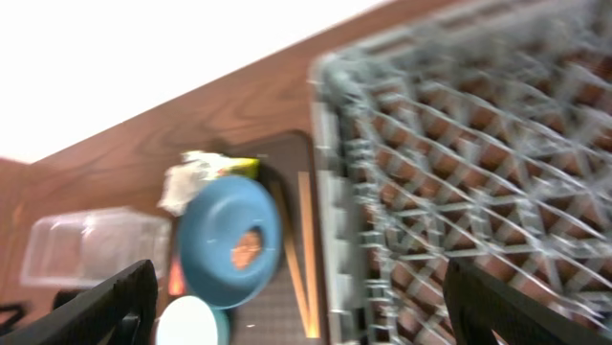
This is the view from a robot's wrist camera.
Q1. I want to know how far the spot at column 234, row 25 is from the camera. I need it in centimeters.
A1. Roughly 53.6 cm.

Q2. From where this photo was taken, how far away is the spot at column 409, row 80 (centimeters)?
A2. Roughly 43.9 cm.

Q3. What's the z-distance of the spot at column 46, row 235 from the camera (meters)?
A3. Roughly 0.676 m.

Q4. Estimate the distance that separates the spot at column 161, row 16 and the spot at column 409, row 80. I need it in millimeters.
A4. Roughly 409 mm.

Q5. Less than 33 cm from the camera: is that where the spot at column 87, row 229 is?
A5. No.

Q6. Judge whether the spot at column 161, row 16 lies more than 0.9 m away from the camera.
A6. No.

